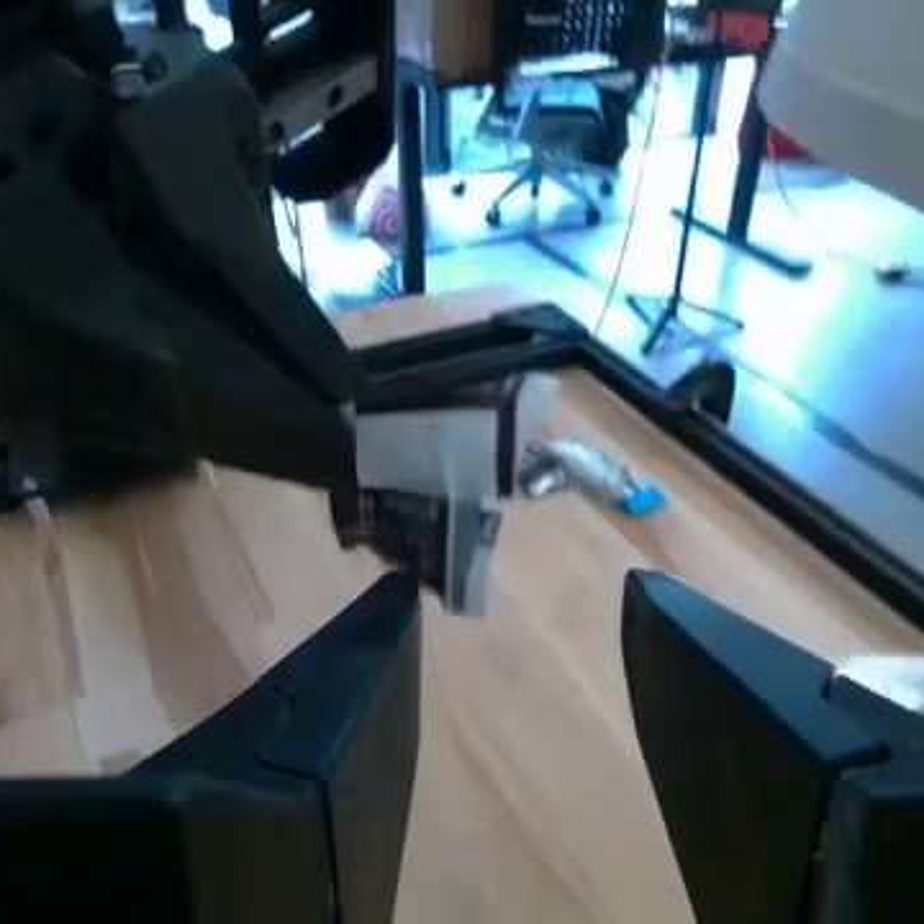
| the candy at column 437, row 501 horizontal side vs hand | left |
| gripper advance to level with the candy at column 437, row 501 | 1.6 centimetres |
